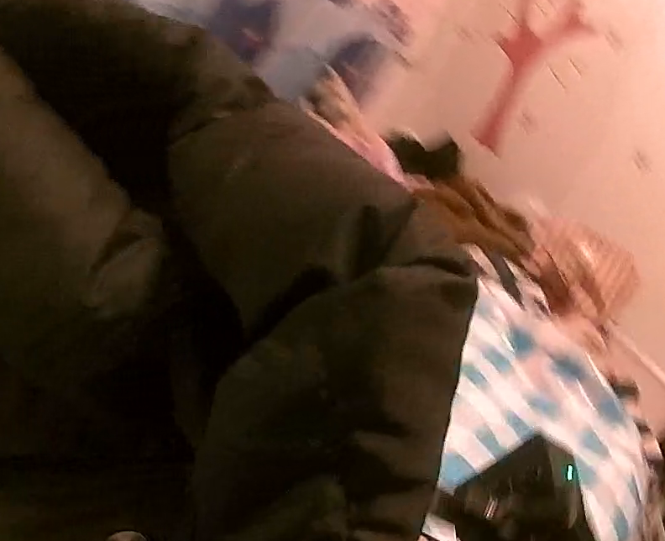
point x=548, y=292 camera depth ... 1.30 m
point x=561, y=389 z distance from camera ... 0.81 m
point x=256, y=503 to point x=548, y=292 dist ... 1.36 m
